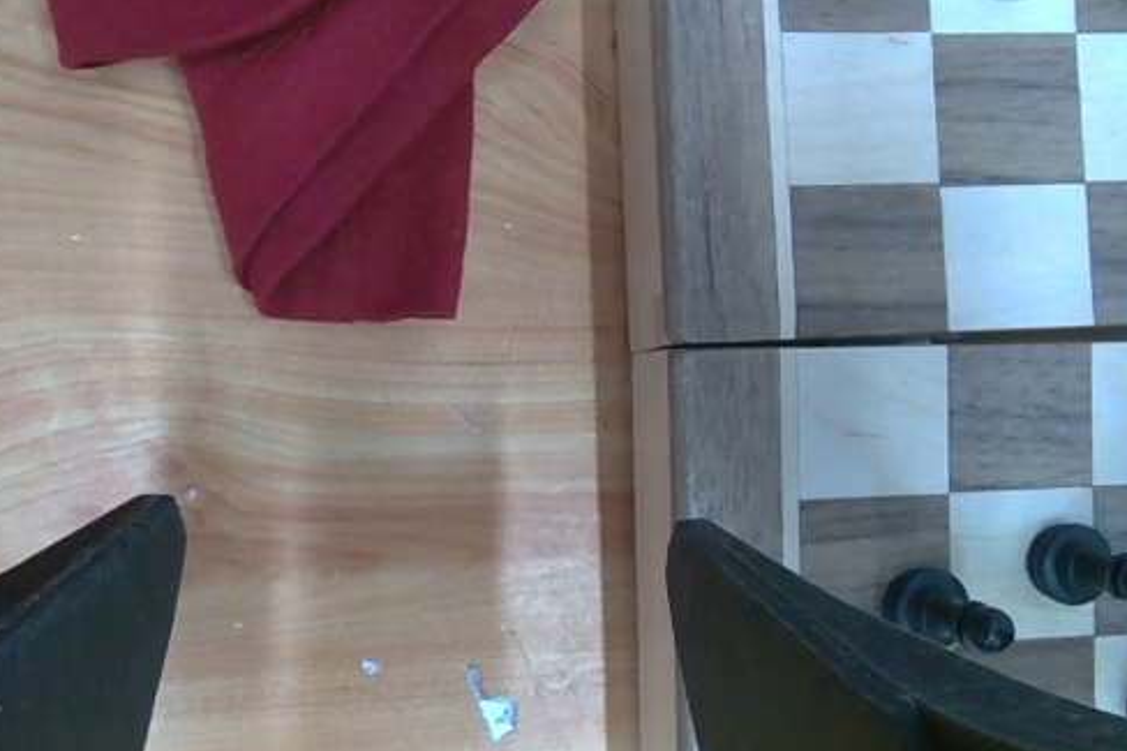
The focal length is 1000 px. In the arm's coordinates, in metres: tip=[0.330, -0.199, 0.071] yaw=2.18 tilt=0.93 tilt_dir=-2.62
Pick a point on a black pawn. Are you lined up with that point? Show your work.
Black pawn: at (929, 606)
Spot straight below the gripper: (392, 513)
Gap right in the image ≈ 0.096 m
Gap up in the image ≈ -0.015 m
Image right, in the arm's axes = (cos(yaw), sin(yaw)) = (cos(2.18), sin(2.18)) = (-0.572, 0.820)
Image up, in the arm's axes = (-sin(yaw), cos(yaw)) = (-0.820, -0.572)
Move = gap right × image right + gap up × image up = 0.096 × (-0.572, 0.820) + (-0.015) × (-0.820, -0.572) = (-0.043, 0.087) m
New position = tip + move = (0.330, -0.199) + (-0.043, 0.087) = (0.287, -0.112) m
Distance to move = √((-0.043)² + 0.087²) = 0.097 m
Lined up (within 0.02 m)? 0.097 ≥ 0.02, so no
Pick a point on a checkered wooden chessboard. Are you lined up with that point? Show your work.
Checkered wooden chessboard: at (1072, 158)
Spot straight below the gripper: (392, 513)
Gap right in the image ≈ 0.129 m
Gap up in the image ≈ 0.072 m
Image right, in the arm's axes = (cos(yaw), sin(yaw)) = (cos(2.18), sin(2.18)) = (-0.572, 0.820)
Image up, in the arm's axes = (-sin(yaw), cos(yaw)) = (-0.820, -0.572)
Move = gap right × image right + gap up × image up = 0.129 × (-0.572, 0.820) + 0.072 × (-0.820, -0.572) = (-0.133, 0.065) m
New position = tip + move = (0.330, -0.199) + (-0.133, 0.065) = (0.197, -0.134) m
Distance to move = √((-0.133)² + 0.065²) = 0.148 m
Lined up (within 0.02 m)? 0.148 ≥ 0.02, so no
